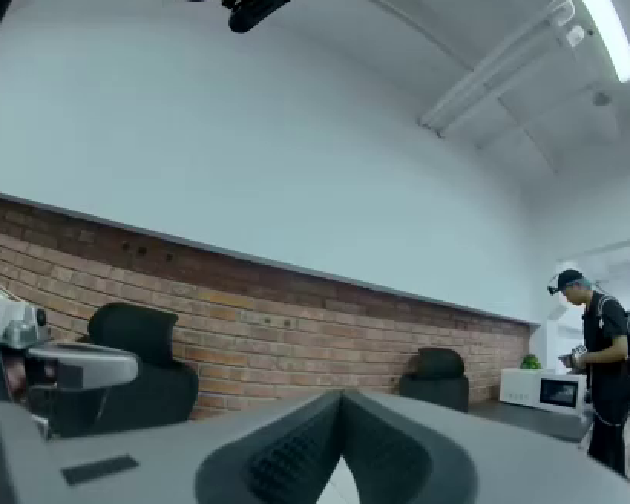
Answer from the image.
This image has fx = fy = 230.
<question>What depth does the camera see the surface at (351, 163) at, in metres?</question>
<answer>1.195m</answer>
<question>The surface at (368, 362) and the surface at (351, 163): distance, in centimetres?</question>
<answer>104.6cm</answer>
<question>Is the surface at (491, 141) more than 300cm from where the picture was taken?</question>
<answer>no</answer>
